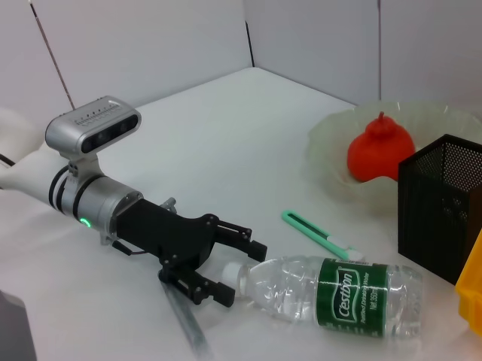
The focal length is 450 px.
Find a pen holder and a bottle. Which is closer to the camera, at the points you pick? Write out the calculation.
Pen holder: at (456, 178), depth ≈ 45.5 cm
Bottle: at (349, 296), depth ≈ 37.5 cm
Comparison: 37.5 < 45.5
Answer: bottle
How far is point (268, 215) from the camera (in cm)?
56.8
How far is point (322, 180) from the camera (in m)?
0.61
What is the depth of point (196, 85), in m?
1.00
